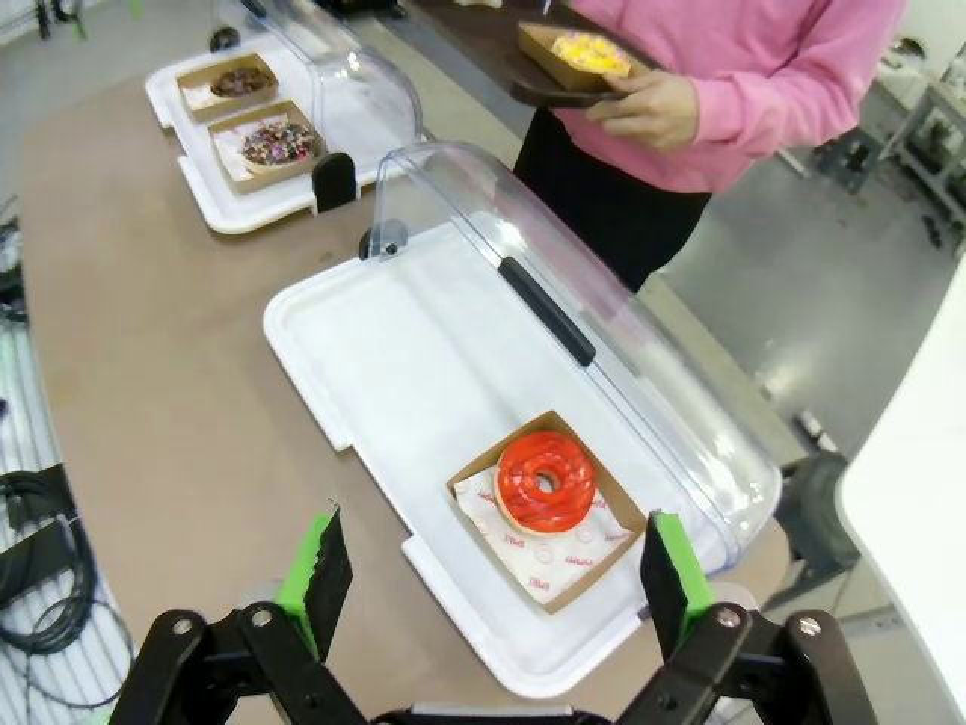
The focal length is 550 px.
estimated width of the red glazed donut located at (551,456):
8.9cm
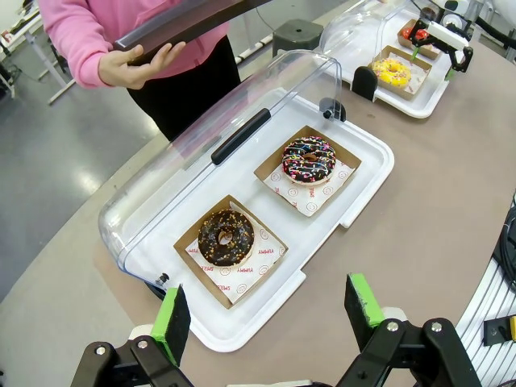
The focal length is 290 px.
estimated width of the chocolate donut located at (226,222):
9.0cm
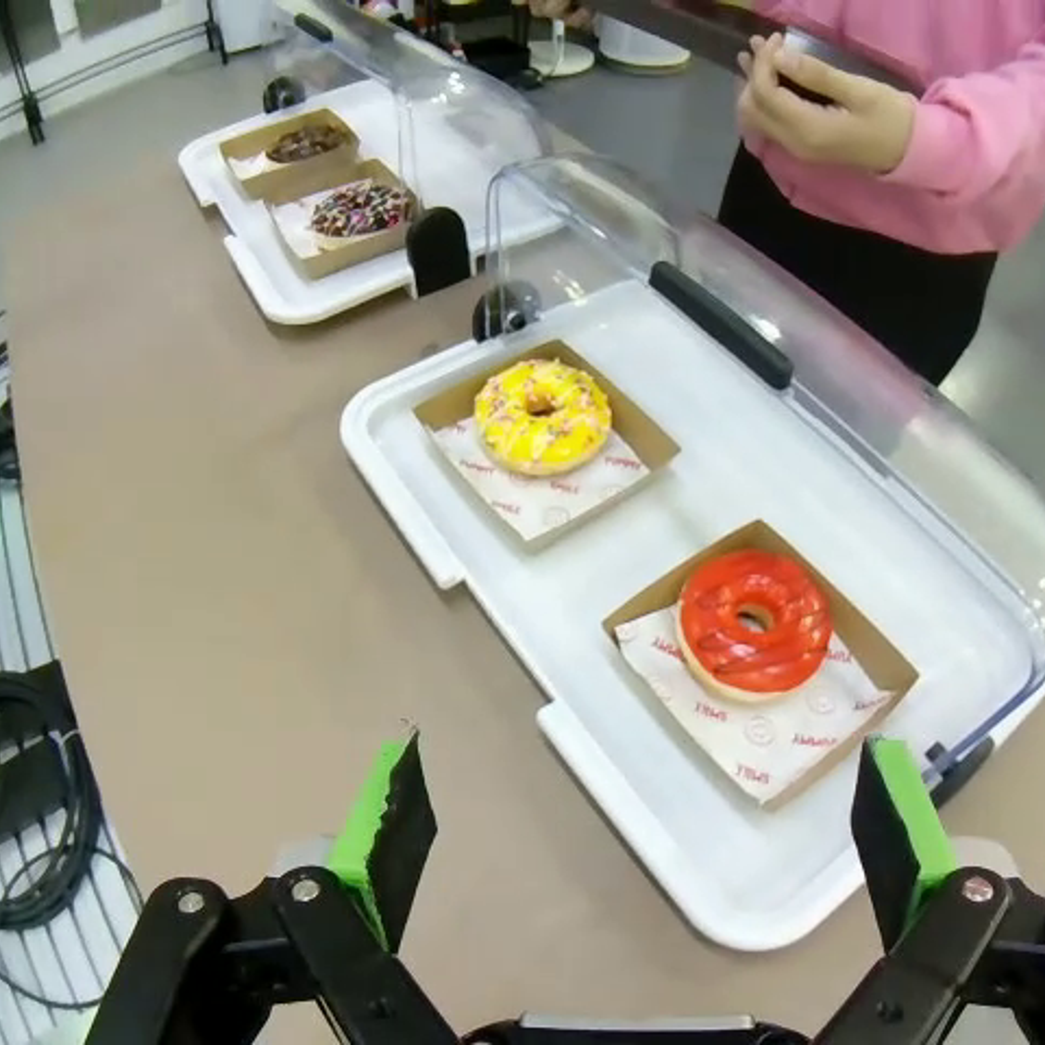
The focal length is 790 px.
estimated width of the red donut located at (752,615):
8.9cm
